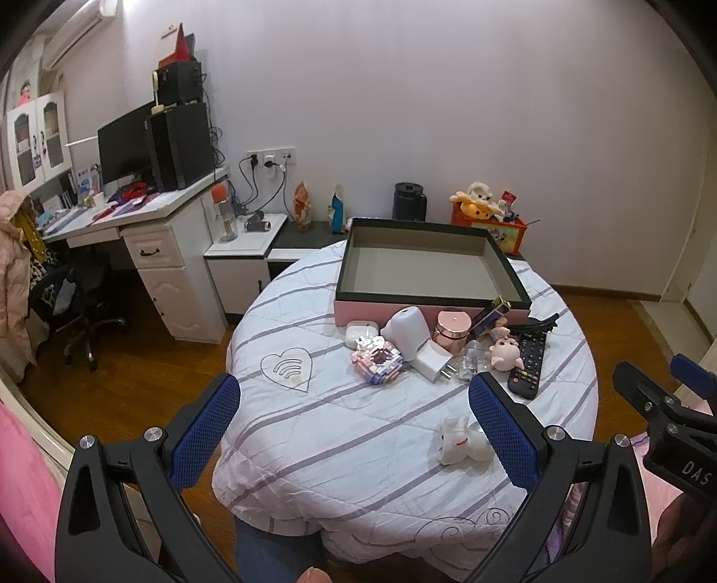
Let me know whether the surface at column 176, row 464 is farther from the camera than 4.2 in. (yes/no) no
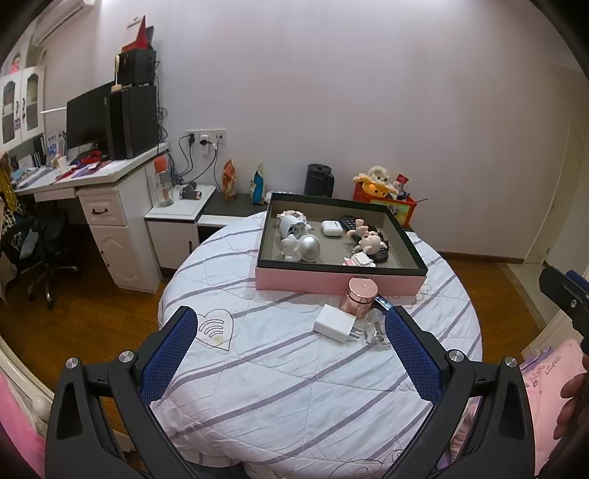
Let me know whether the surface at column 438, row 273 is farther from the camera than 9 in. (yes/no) yes
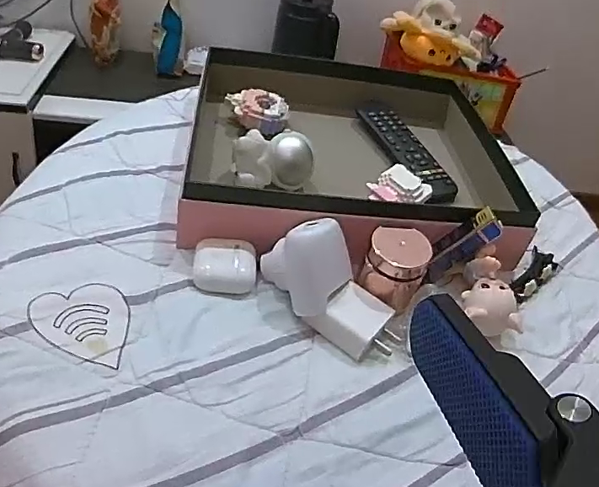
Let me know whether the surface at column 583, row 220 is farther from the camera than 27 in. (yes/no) no
